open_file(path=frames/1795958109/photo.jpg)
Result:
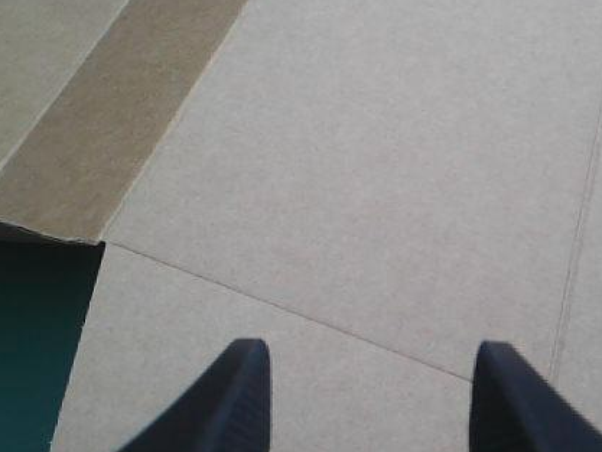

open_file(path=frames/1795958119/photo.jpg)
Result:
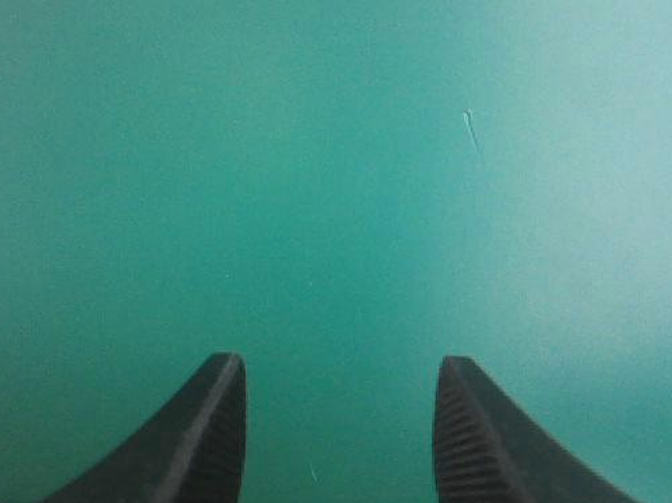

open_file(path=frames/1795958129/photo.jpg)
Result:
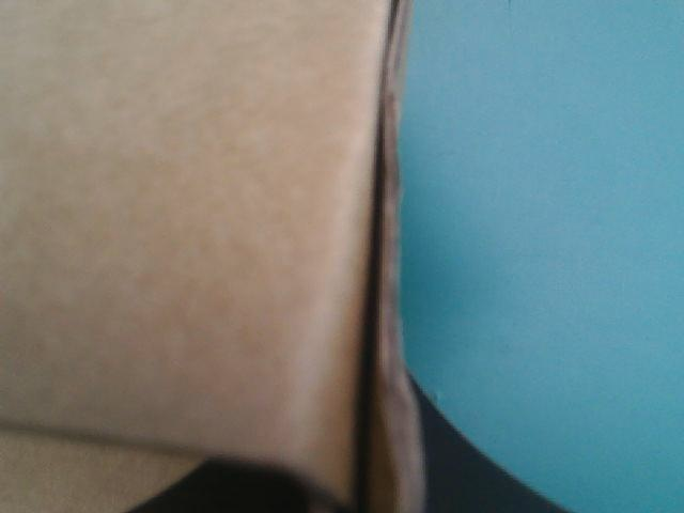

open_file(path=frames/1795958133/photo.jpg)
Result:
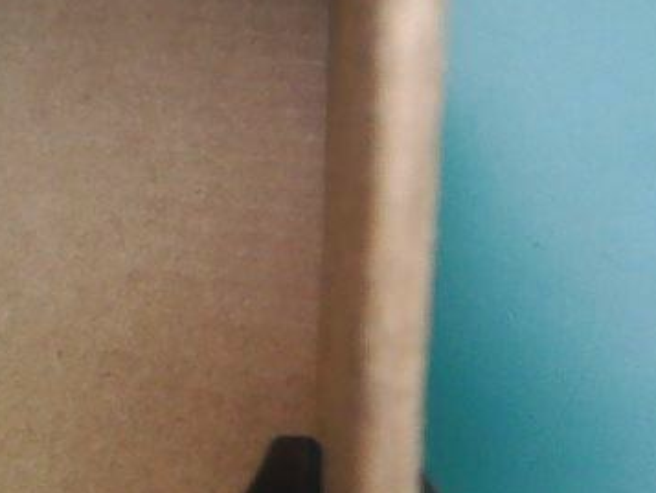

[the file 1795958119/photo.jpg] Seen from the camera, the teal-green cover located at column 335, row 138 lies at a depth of 28.9 centimetres.
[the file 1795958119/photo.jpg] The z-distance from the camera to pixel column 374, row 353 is 26.6 centimetres.
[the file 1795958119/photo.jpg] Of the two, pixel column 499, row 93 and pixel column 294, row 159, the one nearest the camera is pixel column 499, row 93.
